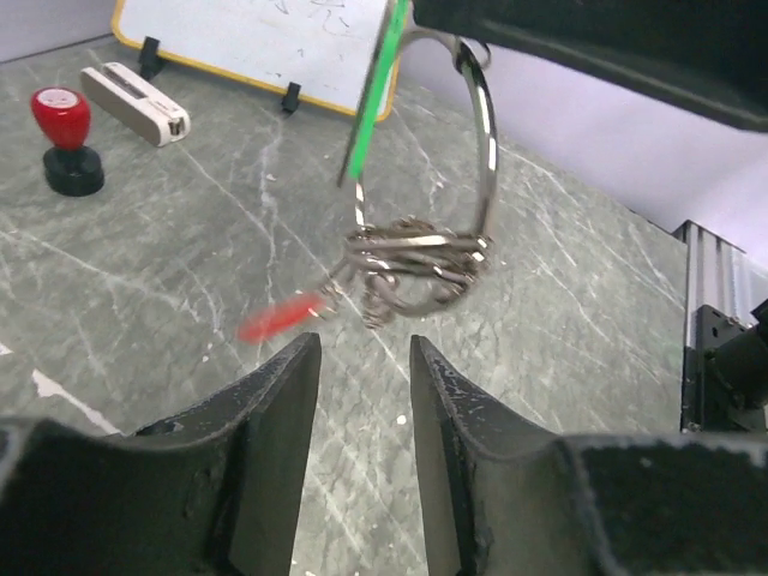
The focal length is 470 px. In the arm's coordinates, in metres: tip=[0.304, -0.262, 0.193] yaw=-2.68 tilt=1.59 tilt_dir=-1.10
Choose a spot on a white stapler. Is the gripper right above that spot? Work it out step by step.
White stapler: at (115, 89)
Where the gripper would land: (301, 514)
Offset right in the image ~ -0.221 m
Offset up in the image ~ 0.329 m
Image right, in the arm's axes = (cos(yaw), sin(yaw)) = (cos(-2.68), sin(-2.68)) = (-0.895, -0.445)
Image up, in the arm's axes = (-sin(yaw), cos(yaw)) = (0.445, -0.895)
Move = offset right * image right + offset up * image up = -0.221 * (-0.895, -0.445) + 0.329 * (0.445, -0.895) = (0.344, -0.196) m
Goal = tip + move = (0.304, -0.262) + (0.344, -0.196) = (0.648, -0.458) m
Length of the move = sqrt(0.344**2 + (-0.196)**2) = 0.396 m
Lined up (within 0.02 m)? 0.396 >= 0.02, so no
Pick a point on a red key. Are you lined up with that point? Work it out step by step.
Red key: at (281, 317)
Where the gripper would land: (301, 514)
Offset right in the image ~ -0.035 m
Offset up in the image ~ 0.137 m
Image right, in the arm's axes = (cos(yaw), sin(yaw)) = (cos(-2.68), sin(-2.68)) = (-0.895, -0.445)
Image up, in the arm's axes = (-sin(yaw), cos(yaw)) = (0.445, -0.895)
Move = offset right * image right + offset up * image up = -0.035 * (-0.895, -0.445) + 0.137 * (0.445, -0.895) = (0.092, -0.107) m
Goal = tip + move = (0.304, -0.262) + (0.092, -0.107) = (0.396, -0.369) m
Length of the move = sqrt(0.092**2 + (-0.107)**2) = 0.141 m
Lined up (within 0.02 m)? 0.141 >= 0.02, so no
